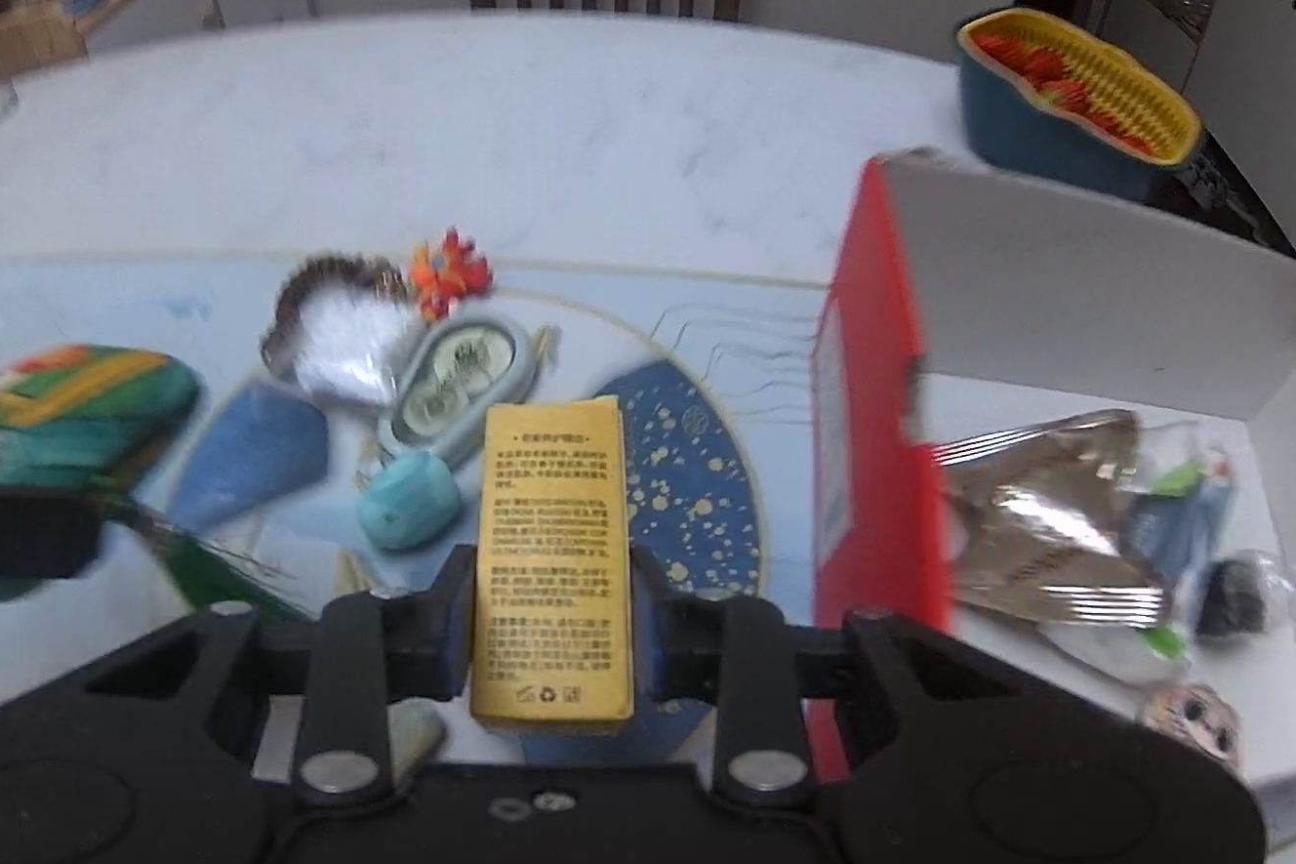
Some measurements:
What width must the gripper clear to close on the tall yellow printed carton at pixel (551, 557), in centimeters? Roughly 2.9 cm
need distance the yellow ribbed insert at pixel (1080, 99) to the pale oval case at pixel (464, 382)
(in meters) Roughly 0.453 m
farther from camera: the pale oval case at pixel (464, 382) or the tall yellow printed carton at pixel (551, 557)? The pale oval case
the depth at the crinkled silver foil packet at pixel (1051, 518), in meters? Roughly 0.206 m
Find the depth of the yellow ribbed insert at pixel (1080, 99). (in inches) Roughly 14.8 in
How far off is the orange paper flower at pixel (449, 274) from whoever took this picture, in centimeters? Roughly 34.6 cm
